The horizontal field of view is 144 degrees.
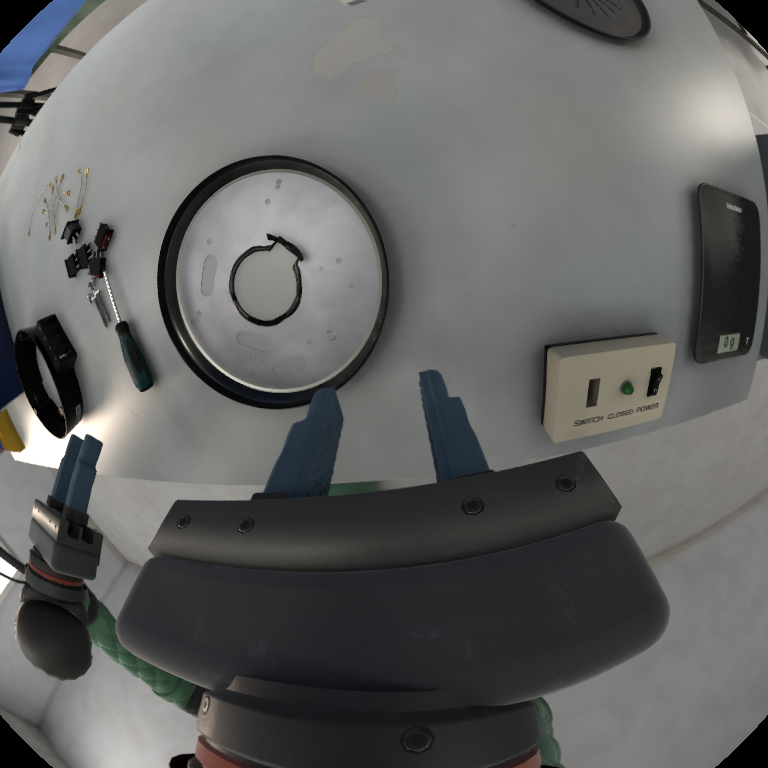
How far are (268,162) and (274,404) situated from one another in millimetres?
231

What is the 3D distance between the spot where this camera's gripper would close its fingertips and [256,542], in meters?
0.104

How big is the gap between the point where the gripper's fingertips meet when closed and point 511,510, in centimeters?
10.5

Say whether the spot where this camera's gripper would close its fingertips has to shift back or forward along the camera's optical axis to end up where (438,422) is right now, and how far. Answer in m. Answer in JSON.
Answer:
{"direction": "back", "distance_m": 0.046}

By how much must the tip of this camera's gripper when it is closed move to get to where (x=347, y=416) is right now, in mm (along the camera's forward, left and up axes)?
(163, 36, -28)

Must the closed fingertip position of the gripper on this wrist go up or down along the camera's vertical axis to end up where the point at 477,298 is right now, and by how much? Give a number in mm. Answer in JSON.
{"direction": "up", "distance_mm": 81}

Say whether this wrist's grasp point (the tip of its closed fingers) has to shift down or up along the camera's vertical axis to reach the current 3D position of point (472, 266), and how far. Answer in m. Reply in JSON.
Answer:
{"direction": "up", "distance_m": 0.107}

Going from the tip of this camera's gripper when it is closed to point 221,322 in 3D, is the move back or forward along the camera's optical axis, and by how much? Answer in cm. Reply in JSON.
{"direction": "forward", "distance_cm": 12.7}

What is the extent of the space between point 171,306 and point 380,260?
0.226m

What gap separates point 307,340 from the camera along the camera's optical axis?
0.282 metres

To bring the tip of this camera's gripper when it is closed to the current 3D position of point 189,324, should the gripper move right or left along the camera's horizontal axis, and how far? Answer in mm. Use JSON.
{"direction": "left", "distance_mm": 210}

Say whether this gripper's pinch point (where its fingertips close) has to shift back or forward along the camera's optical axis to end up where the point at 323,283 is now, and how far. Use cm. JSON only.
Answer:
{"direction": "forward", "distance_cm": 10.5}

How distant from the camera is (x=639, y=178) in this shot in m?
0.177

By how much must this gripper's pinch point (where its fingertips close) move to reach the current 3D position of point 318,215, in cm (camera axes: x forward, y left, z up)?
(7.9, 5.4, 15.1)

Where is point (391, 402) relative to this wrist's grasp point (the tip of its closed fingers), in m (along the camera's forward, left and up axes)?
(0.152, -0.010, -0.012)

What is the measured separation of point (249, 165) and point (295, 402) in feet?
0.757

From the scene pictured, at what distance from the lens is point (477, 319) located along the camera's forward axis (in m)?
0.262

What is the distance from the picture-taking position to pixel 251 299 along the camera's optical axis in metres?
0.269

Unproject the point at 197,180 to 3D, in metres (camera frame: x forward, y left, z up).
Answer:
(0.216, 0.185, 0.202)

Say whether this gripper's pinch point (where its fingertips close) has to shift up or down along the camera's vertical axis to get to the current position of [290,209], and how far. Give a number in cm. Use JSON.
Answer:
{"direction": "up", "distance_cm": 15.9}
